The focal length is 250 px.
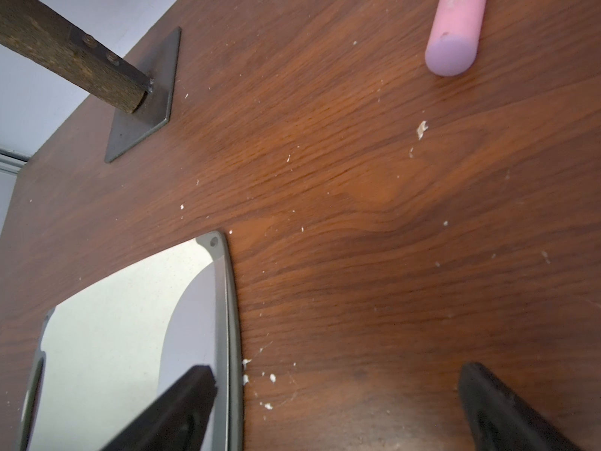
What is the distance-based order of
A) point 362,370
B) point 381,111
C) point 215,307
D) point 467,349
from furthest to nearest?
1. point 215,307
2. point 381,111
3. point 362,370
4. point 467,349

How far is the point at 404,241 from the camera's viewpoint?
0.135 meters

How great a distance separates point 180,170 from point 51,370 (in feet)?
0.878

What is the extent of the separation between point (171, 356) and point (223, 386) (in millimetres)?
67

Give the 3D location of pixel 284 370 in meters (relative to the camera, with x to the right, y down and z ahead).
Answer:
(-0.009, 0.083, 0.157)

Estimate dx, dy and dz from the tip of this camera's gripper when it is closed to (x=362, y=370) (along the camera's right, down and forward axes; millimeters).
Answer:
(22, 21, 36)

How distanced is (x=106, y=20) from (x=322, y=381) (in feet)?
1.919

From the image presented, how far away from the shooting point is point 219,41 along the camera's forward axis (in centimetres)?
31.0

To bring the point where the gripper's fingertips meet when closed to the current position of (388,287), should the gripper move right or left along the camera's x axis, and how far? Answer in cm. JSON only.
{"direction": "right", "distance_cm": 3.8}

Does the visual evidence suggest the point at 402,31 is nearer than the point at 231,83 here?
Yes

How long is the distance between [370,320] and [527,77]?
0.145m

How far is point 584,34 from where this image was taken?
0.357 feet

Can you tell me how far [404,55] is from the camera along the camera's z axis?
16.2 centimetres

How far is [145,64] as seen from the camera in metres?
0.410

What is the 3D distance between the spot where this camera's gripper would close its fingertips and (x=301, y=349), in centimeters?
6.4

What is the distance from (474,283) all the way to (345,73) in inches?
6.32

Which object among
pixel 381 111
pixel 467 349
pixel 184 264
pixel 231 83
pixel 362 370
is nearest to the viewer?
pixel 467 349

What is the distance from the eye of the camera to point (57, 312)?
1.176 ft

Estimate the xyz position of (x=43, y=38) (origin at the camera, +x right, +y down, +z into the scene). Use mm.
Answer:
(-260, -178, 291)

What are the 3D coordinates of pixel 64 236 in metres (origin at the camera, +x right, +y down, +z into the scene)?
(-0.352, 0.016, 0.423)

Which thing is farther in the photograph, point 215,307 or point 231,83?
point 231,83

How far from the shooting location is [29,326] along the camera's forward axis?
1.326 ft

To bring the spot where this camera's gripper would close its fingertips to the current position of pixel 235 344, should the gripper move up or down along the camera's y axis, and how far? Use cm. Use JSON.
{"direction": "down", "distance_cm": 2.5}

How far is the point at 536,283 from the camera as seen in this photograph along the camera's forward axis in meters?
0.098

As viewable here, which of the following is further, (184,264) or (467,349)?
(184,264)

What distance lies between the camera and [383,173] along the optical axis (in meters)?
0.152

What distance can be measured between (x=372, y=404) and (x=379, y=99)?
170mm
